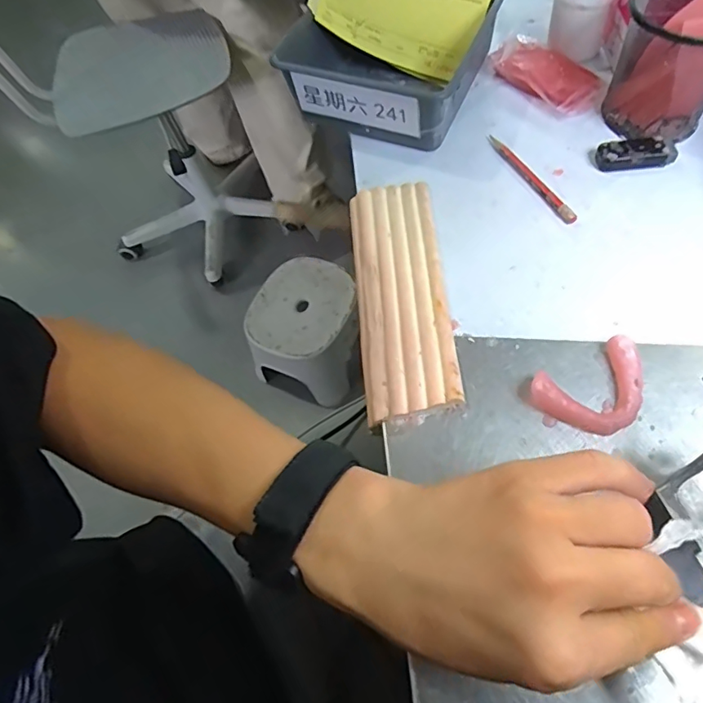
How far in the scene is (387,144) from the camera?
1.382 ft

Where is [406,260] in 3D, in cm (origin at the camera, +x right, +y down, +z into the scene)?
(4.0, -6.6, 36.3)

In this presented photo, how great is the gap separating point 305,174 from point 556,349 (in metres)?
1.067

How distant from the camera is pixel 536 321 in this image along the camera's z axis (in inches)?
13.14

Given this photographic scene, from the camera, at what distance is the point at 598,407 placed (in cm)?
29.9

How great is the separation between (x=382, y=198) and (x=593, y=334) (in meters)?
0.188

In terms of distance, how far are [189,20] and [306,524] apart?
1.297 meters

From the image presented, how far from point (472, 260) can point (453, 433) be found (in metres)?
0.130

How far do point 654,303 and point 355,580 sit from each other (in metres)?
0.262

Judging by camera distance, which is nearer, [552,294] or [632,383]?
[632,383]

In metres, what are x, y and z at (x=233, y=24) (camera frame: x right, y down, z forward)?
(-0.250, -0.696, 1.057)

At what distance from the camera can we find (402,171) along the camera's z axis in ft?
1.344

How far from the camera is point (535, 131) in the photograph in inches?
16.20

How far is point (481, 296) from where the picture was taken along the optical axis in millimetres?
347

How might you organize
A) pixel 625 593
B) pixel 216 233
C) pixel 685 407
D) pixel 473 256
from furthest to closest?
pixel 216 233 > pixel 473 256 > pixel 685 407 > pixel 625 593

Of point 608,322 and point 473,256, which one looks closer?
point 608,322

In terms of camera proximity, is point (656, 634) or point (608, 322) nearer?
point (656, 634)

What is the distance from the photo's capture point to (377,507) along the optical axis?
0.223 m

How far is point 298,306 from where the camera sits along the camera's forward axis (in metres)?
1.134

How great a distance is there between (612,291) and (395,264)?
154 millimetres

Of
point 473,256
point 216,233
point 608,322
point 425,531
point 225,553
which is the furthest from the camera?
point 216,233

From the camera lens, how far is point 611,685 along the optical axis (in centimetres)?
24.4

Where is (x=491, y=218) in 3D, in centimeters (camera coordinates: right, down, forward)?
(10.9, -10.4, 37.7)
